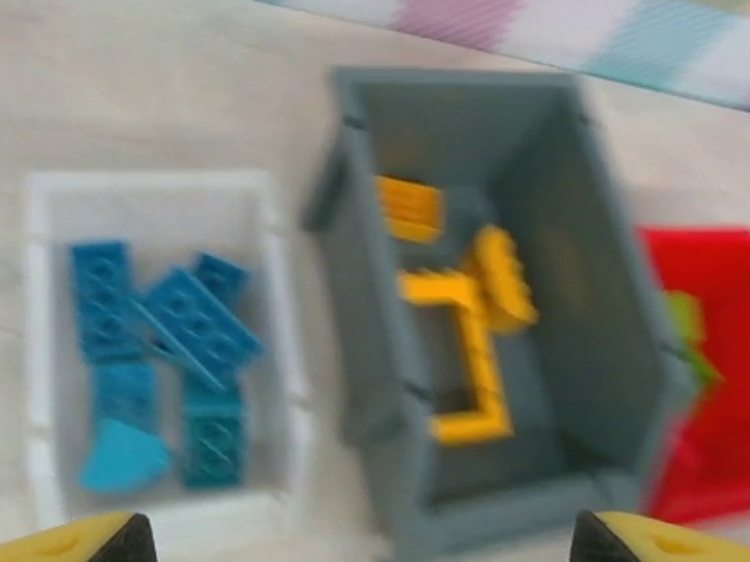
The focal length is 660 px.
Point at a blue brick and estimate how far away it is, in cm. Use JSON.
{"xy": [105, 317], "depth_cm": 34.5}
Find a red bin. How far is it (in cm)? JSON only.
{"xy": [744, 451], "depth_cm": 44.0}
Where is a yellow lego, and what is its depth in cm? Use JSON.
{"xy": [411, 204], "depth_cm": 42.8}
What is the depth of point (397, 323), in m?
0.292
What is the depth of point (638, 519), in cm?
8.4
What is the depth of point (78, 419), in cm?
31.7
